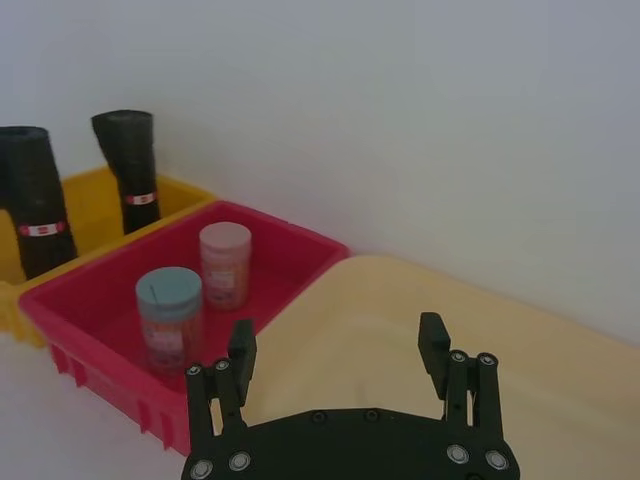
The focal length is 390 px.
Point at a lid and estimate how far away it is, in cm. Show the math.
Position in the image: (170, 290)
Opposite edges: (136, 295), (201, 295)
Apparent size = 201 - 136 = 65 px
Physical size ≈ 4.8 cm
Distance from the camera = focal length · physical size / apparent size = 390 · 4.8 / 65 = 28.8 cm
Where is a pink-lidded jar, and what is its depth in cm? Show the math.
Position in the image: (225, 240)
Opposite edges: (225, 222), (225, 309)
Apparent size = 309 - 222 = 87 px
Physical size ≈ 8.9 cm
Distance from the camera = focal length · physical size / apparent size = 390 · 8.9 / 87 = 39.9 cm
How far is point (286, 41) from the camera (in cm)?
37.0
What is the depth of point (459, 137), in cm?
33.0
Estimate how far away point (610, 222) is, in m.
0.296
